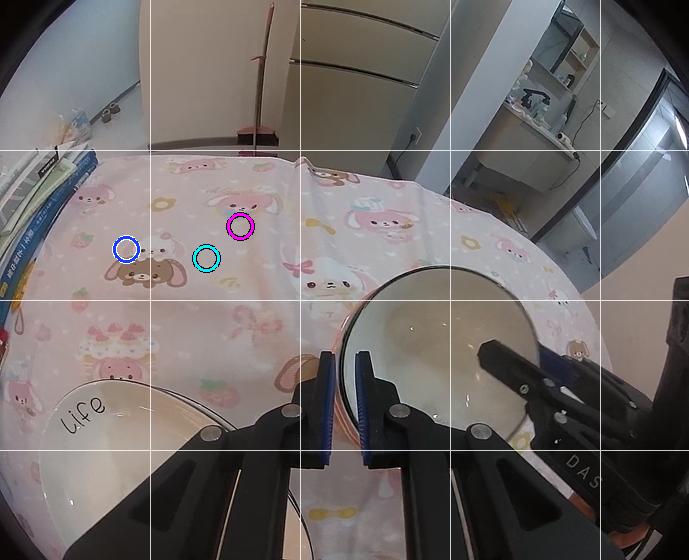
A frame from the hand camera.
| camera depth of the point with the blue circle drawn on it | 20.0 centimeters. |
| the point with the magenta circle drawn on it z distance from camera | 24.8 centimeters. |
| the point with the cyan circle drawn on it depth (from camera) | 22.1 centimeters. |
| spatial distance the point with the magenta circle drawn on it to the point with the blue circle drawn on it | 12.8 centimeters. |
